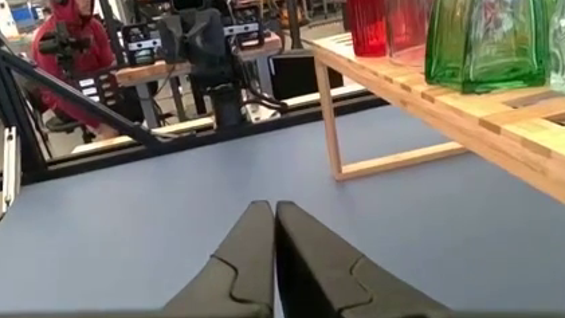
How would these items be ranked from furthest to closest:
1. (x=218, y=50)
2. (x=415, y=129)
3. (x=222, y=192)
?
1. (x=218, y=50)
2. (x=415, y=129)
3. (x=222, y=192)

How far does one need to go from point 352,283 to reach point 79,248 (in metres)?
0.462

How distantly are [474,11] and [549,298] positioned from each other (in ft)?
0.681

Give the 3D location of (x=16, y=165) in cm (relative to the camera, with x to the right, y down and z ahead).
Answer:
(-43.3, 1.1, 66.6)

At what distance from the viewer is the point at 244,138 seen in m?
0.698

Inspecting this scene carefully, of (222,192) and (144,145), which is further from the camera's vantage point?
(144,145)

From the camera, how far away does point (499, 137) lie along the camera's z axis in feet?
0.610

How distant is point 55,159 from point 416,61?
0.649 metres

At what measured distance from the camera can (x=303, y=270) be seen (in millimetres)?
78

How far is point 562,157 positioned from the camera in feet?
0.512

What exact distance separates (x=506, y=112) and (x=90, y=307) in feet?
1.139

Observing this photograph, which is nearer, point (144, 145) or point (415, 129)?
point (415, 129)

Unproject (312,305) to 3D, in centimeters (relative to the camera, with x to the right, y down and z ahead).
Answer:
(0.5, 2.5, 7.5)

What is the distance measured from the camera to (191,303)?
2.35 inches

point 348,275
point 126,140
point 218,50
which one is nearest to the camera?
point 348,275

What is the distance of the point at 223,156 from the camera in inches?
25.18

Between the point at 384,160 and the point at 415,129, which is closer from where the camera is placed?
the point at 384,160

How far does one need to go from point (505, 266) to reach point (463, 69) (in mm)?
190

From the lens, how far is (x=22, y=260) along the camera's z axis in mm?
453

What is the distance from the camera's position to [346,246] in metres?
0.083

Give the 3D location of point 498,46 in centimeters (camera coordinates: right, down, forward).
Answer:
(10.1, -5.4, 22.1)

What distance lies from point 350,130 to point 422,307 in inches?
23.43

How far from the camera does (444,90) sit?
0.237m
